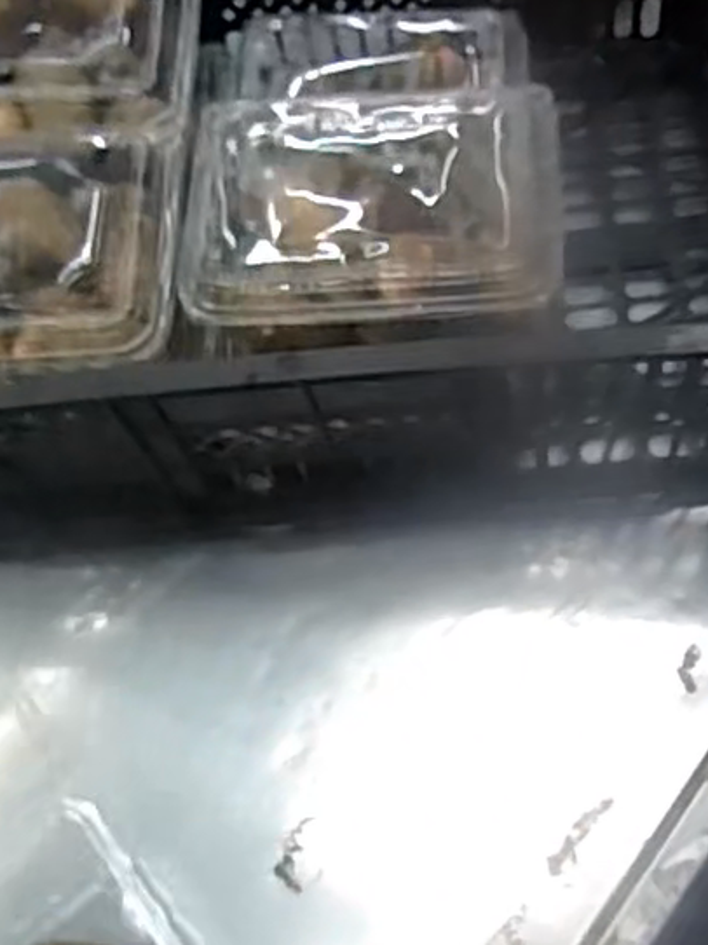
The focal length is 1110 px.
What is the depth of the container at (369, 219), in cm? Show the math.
Edges: (185, 219), (563, 197)
True size ≈ 18.1 cm
Size in the image = √((563 − 185)² + (219 − 197)²) = 379 px
Depth = focal length × true size ÷ size in the image = 1110 × 18.1 ÷ 379 = 53.0 cm
